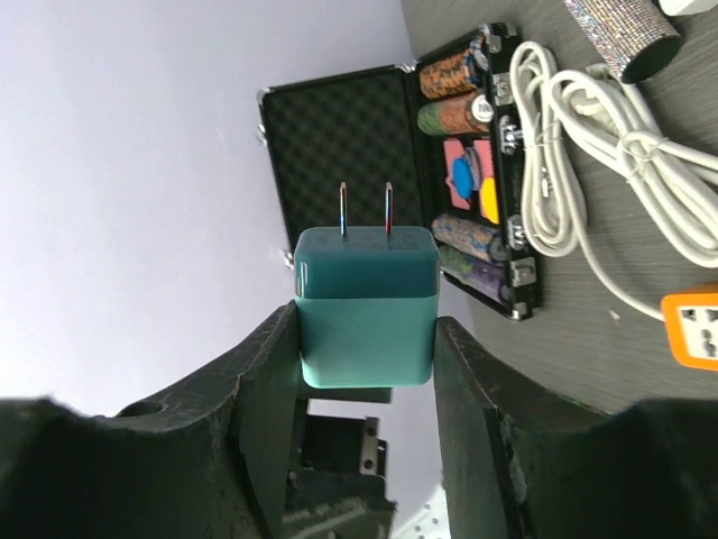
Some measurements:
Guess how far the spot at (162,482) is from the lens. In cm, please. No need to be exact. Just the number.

6

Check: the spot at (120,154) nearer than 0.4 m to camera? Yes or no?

No

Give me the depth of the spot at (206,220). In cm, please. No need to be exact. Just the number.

72

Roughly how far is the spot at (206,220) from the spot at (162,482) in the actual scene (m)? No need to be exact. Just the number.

0.69

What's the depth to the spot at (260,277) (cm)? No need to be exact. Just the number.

73

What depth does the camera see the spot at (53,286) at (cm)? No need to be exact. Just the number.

68

